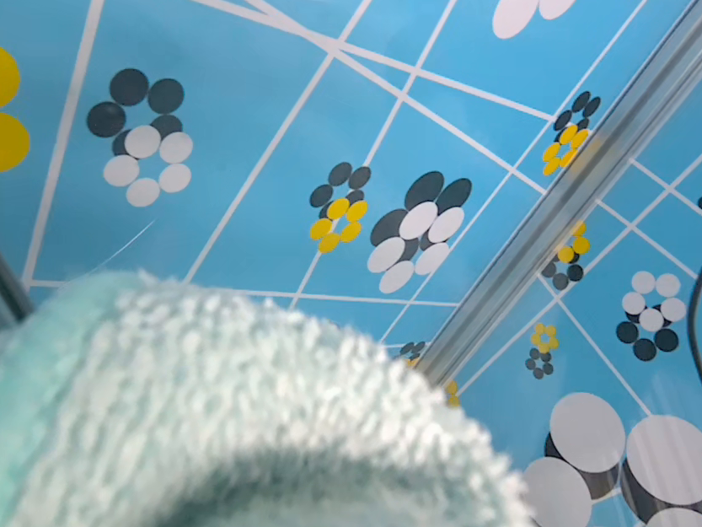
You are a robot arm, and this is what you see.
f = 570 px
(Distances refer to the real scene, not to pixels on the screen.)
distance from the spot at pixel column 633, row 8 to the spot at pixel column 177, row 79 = 39 centimeters
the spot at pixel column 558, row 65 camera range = 50 centimeters
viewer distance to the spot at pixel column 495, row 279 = 66 centimeters
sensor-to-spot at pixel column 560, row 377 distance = 63 centimeters
